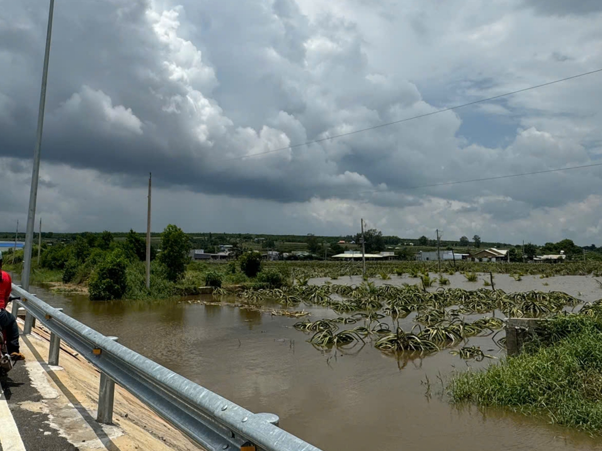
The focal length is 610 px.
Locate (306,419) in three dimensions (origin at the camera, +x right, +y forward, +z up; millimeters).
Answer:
(63, 12675, -3847)

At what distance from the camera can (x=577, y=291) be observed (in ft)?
149

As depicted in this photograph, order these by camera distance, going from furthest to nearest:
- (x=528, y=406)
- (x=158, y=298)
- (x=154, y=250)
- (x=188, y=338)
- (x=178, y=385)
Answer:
(x=154, y=250) > (x=158, y=298) > (x=188, y=338) > (x=528, y=406) > (x=178, y=385)

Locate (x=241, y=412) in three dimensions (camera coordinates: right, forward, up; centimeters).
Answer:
(-36, 363, -107)

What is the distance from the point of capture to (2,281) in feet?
25.1

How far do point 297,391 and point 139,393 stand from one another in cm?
1045

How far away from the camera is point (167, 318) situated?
99.7ft

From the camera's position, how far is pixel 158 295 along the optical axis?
1566 inches

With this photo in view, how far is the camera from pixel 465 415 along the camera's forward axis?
1308cm

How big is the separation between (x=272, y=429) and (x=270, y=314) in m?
30.1

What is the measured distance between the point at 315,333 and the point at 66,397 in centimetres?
1720

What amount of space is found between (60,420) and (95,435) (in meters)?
0.68

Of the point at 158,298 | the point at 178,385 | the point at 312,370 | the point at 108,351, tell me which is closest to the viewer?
the point at 178,385

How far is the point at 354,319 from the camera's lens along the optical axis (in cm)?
2942

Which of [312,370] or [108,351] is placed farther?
[312,370]

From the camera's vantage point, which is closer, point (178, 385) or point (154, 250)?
point (178, 385)

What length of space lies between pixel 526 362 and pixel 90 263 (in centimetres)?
4110

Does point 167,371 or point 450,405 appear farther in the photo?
point 450,405

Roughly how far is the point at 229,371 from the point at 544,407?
8295 mm

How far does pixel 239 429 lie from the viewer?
3.51 meters

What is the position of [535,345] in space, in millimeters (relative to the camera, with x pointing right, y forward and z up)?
(6410, 17642, -3257)

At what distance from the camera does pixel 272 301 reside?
3807 centimetres

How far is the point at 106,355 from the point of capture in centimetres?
612
